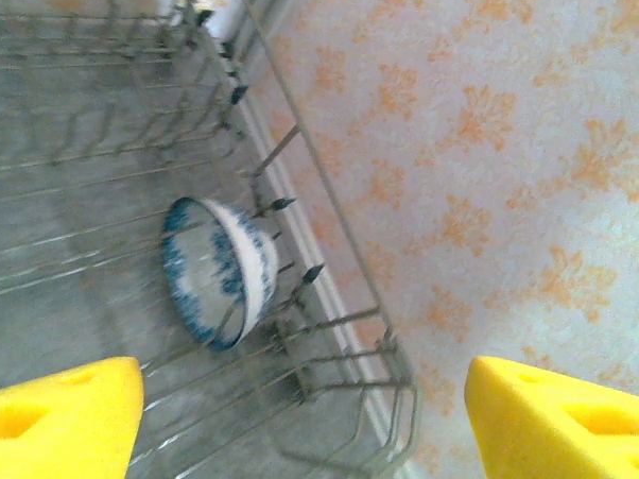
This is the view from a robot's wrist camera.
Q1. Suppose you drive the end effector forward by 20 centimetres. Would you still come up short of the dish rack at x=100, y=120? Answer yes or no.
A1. Yes.

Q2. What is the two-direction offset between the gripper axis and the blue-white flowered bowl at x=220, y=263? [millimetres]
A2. Left by 72 millimetres, then down by 117 millimetres.

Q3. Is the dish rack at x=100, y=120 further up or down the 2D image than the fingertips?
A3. Up.

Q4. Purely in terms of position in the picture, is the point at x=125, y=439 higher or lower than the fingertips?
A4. Lower.

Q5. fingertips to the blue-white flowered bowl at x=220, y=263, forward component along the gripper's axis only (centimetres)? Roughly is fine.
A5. About 24 centimetres.

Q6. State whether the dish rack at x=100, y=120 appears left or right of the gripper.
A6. Left.

